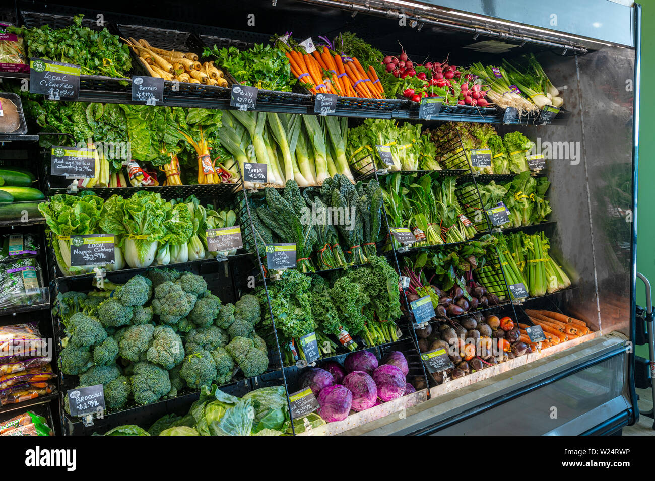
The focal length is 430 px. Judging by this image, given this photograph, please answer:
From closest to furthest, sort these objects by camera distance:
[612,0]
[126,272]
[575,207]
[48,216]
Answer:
[48,216], [126,272], [612,0], [575,207]

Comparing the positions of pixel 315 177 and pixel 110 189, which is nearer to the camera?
pixel 110 189

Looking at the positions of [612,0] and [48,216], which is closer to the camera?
[48,216]

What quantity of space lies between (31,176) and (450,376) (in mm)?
2870

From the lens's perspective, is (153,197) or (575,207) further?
(575,207)

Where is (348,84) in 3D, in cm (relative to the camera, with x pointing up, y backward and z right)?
(107, -295, 14)

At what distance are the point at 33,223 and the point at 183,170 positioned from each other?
87cm

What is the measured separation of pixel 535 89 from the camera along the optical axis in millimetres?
3789

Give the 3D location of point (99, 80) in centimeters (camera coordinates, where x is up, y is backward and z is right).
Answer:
(73, -195, -104)

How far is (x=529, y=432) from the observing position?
2.88 m

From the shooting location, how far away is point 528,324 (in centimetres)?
379

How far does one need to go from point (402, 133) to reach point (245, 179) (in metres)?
1.46

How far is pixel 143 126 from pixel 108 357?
3.87ft

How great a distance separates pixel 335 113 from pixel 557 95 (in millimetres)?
2363

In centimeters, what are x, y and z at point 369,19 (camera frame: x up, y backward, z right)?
(146, -286, 28)

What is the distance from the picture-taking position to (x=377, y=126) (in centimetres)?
321

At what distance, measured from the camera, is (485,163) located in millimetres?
3629

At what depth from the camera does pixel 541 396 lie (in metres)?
2.98

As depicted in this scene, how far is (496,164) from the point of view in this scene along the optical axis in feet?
12.6

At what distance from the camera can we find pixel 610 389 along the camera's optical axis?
11.4ft

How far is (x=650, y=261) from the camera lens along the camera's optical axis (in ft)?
15.9

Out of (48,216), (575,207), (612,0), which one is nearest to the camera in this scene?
(48,216)

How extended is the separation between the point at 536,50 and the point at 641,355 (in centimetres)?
373
